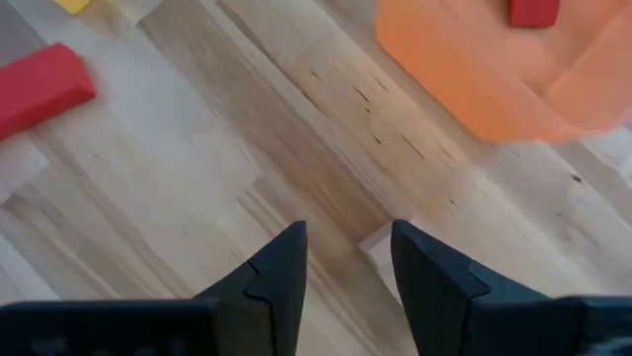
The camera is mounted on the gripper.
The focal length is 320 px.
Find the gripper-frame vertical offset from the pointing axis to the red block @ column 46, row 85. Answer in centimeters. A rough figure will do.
4 cm up
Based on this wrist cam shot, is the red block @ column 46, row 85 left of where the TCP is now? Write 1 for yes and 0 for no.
1
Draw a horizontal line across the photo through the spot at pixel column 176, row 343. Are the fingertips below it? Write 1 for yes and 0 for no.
0
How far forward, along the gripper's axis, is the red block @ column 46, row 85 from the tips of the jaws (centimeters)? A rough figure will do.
8 cm
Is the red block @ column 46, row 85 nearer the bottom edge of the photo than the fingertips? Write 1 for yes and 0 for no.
0
